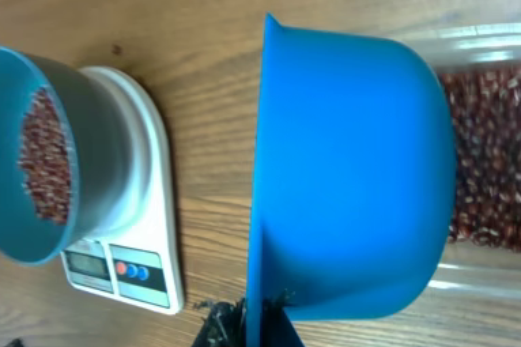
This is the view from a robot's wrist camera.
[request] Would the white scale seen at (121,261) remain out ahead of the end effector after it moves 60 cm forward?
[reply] no
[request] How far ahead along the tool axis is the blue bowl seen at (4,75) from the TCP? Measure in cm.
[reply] about 28.9 cm
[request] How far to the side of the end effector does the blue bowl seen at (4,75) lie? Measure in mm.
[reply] left: 213 mm
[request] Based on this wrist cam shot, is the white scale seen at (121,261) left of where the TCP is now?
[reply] yes
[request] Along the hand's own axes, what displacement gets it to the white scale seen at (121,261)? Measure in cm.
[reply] left: 12.9 cm, then down: 18.1 cm, then forward: 26.2 cm
